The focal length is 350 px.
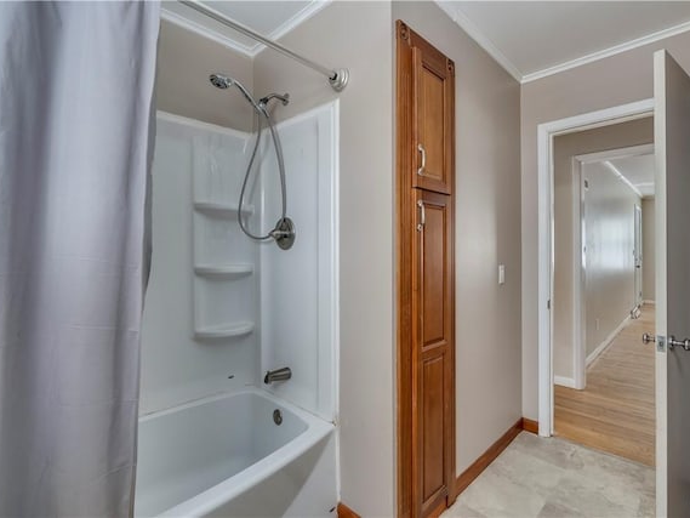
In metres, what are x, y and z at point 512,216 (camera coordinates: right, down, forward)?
(1.12, -0.28, 2.34)

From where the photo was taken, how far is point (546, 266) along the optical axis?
7.74 ft

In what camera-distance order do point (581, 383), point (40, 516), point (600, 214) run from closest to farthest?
point (40, 516) → point (581, 383) → point (600, 214)

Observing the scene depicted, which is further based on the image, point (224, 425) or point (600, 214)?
point (600, 214)

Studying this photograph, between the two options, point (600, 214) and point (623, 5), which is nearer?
point (623, 5)

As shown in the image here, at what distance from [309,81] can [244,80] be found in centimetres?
58

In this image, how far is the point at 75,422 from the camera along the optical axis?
0.75 m

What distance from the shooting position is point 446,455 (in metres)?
1.70

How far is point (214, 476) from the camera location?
6.21 ft

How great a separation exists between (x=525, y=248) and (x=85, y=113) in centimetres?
249

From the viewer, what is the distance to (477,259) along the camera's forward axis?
1.98m

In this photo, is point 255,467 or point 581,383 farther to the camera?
point 581,383

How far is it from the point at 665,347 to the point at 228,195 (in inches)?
83.4

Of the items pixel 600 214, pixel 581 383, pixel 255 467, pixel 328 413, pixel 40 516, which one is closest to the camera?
pixel 40 516

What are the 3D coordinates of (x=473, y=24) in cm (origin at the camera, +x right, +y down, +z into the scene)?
(70, -127, 189)

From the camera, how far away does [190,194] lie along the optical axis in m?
1.93

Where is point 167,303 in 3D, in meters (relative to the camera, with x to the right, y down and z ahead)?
(-0.92, 0.23, 1.86)

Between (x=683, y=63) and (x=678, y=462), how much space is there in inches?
79.1

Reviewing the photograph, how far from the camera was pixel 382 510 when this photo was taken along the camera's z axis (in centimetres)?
149

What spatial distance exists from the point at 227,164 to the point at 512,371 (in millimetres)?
2236

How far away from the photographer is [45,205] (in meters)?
0.74

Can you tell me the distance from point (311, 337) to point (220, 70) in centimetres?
159

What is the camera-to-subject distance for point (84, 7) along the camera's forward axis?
777mm
